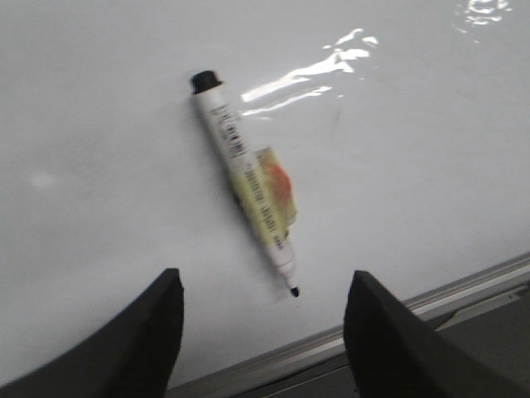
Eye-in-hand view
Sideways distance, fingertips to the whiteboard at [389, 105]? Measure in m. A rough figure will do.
Maybe 0.07 metres to the right.
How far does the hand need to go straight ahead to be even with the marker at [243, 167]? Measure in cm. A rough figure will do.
9 centimetres along the approach axis.
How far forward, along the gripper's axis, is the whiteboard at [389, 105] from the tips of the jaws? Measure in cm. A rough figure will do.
Still 13 centimetres.
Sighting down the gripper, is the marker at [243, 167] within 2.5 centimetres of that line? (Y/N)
Y
